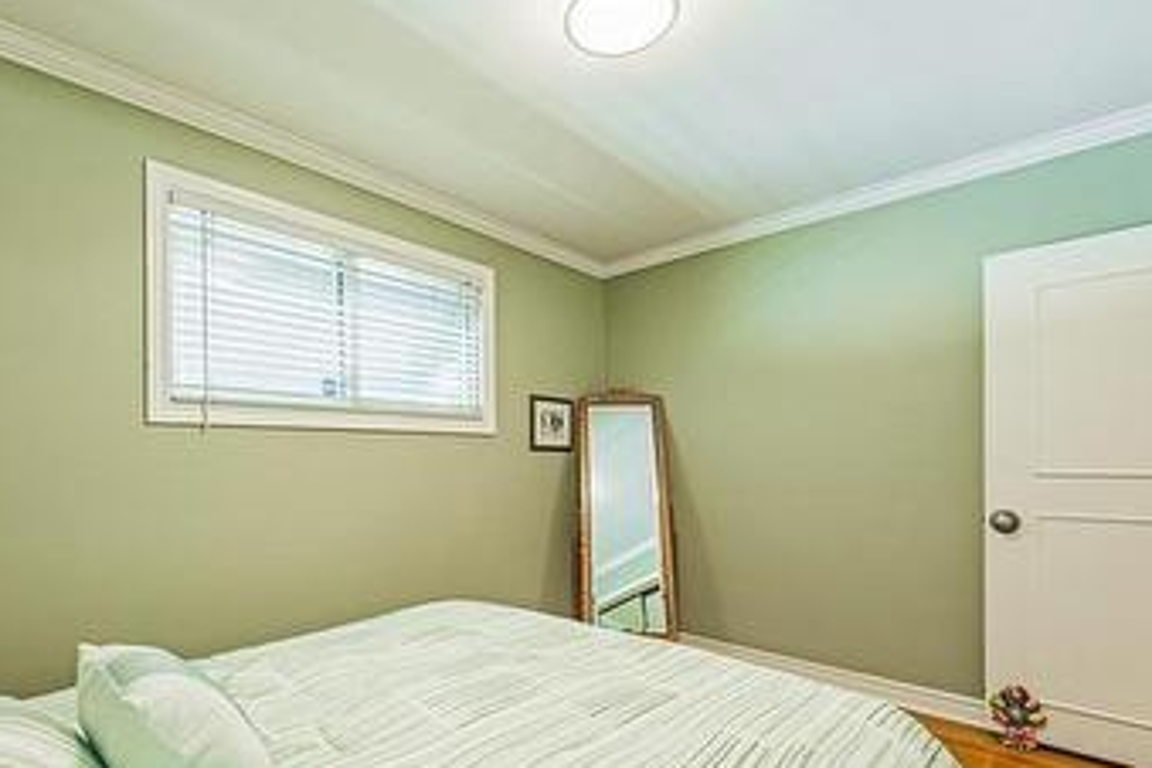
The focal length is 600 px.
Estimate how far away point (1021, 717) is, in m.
2.276
